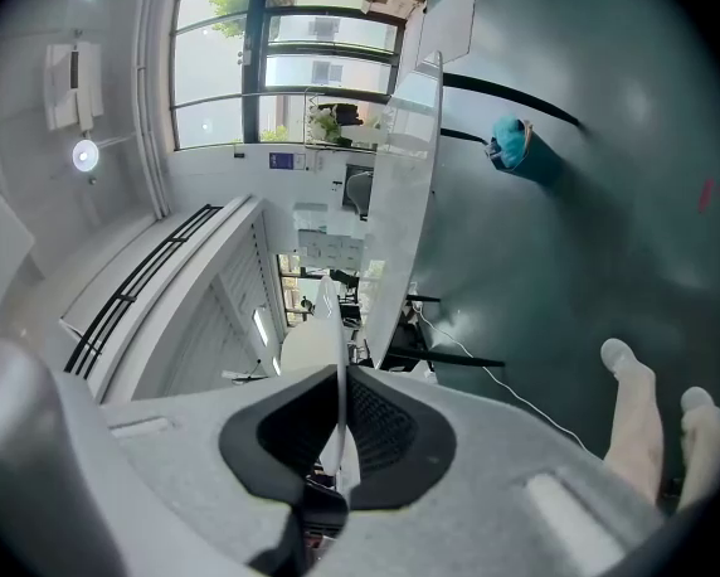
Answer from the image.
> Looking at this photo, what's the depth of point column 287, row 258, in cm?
473.1
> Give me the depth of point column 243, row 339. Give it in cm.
330.6
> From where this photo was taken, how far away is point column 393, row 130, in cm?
62.5
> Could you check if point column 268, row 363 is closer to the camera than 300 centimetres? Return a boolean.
false
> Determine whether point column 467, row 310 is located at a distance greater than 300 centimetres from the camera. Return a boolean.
false
